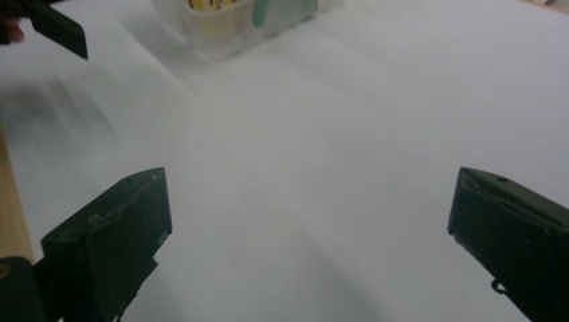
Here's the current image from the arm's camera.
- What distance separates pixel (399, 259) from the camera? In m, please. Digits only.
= 0.161
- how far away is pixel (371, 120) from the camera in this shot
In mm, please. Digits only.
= 228
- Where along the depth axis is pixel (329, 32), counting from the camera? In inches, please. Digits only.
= 12.2
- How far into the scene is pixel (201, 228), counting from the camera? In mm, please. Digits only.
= 179
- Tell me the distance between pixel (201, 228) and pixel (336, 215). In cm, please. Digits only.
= 8.3
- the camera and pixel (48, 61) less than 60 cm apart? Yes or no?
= yes
